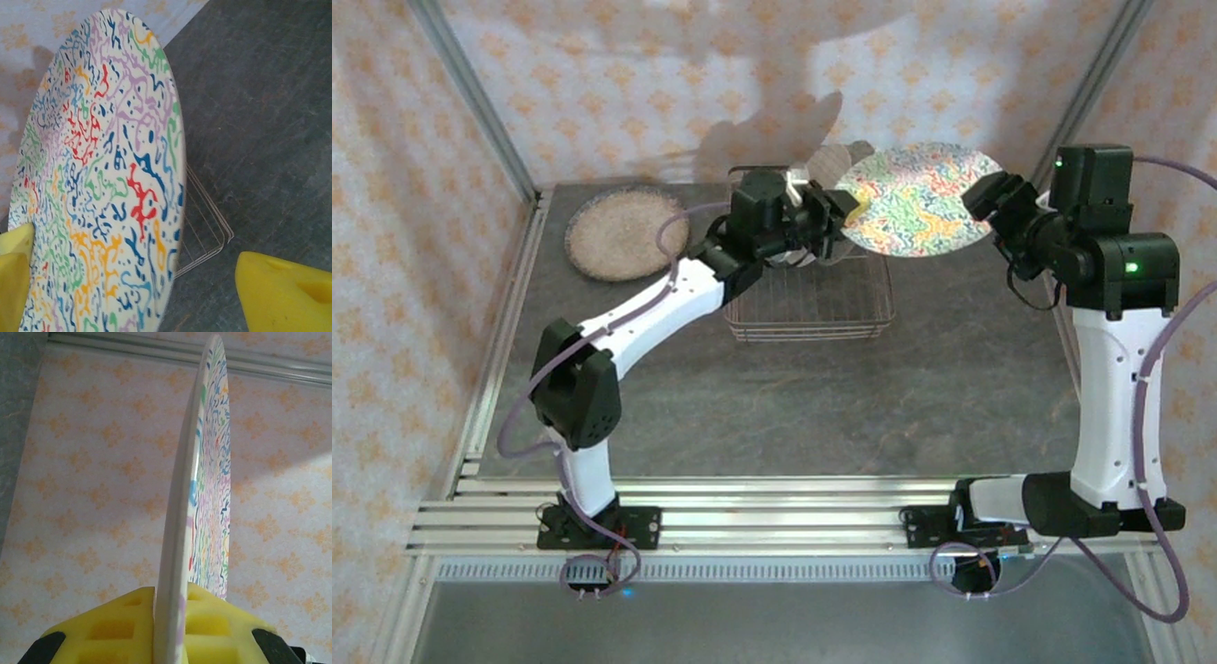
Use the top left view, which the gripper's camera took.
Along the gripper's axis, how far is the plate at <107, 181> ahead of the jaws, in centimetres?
Approx. 6.7 centimetres.

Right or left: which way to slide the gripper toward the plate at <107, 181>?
My answer: left.

